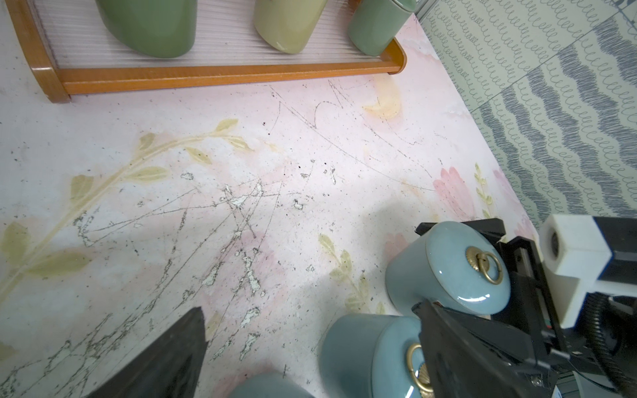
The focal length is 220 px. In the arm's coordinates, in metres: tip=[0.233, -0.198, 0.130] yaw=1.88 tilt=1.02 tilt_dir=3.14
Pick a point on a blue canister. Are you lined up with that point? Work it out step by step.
Blue canister: at (450, 270)
Spot straight below the gripper: (251, 318)
Error right in the picture ~ 0.148 m
Error up in the picture ~ 0.035 m
Picture right, in the arm's axes = (cos(yaw), sin(yaw)) = (cos(1.88), sin(1.88)) = (-0.304, 0.953)
Picture up, in the arm's axes = (-sin(yaw), cos(yaw)) = (-0.953, -0.304)
Move = error right * picture right + error up * picture up = 0.148 * (-0.304, 0.953) + 0.035 * (-0.953, -0.304) = (-0.078, 0.130) m
Target = tip + move = (0.233, -0.198) + (-0.078, 0.130) = (0.155, -0.068) m
Distance to move = sqrt((-0.078)**2 + 0.130**2) = 0.152 m
Lined up (within 0.02 m)? 0.152 >= 0.02, so no
